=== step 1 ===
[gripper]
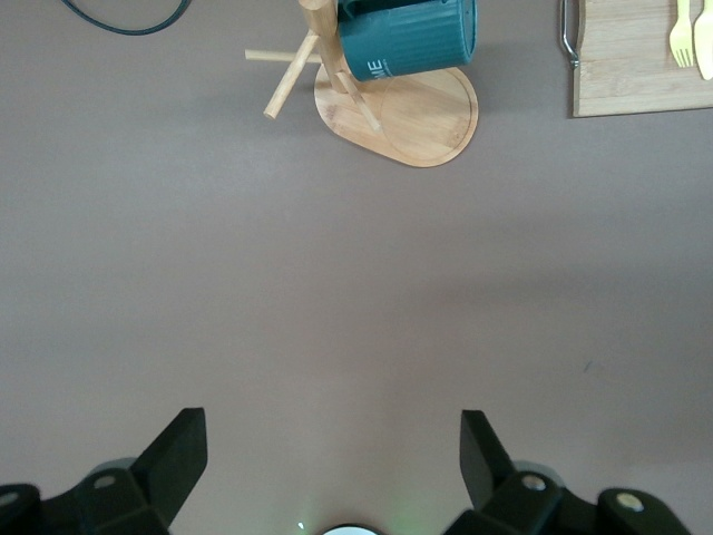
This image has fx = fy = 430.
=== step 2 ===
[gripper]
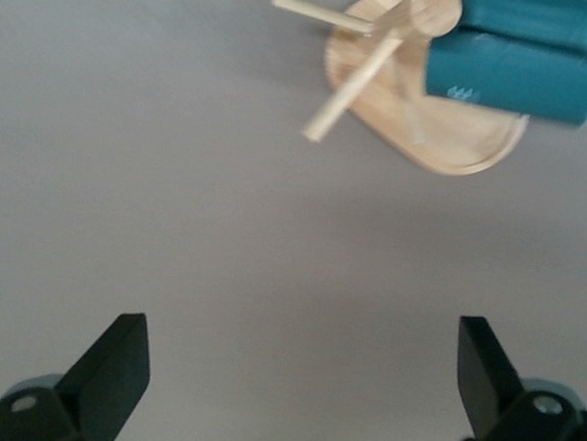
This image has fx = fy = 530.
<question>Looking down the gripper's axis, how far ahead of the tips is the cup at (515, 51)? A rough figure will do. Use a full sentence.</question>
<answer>The fingertips would come level with the cup at (515, 51) after a forward move of 128 mm.</answer>
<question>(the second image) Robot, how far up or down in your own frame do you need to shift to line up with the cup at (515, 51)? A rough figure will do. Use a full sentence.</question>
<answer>In the wrist view, the vertical jog that puts the tool tip in line with the cup at (515, 51) is 103 mm up.</answer>
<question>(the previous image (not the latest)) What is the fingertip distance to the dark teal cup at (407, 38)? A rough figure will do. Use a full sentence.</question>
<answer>The dark teal cup at (407, 38) is located 297 mm from the end effector's fingertips.</answer>
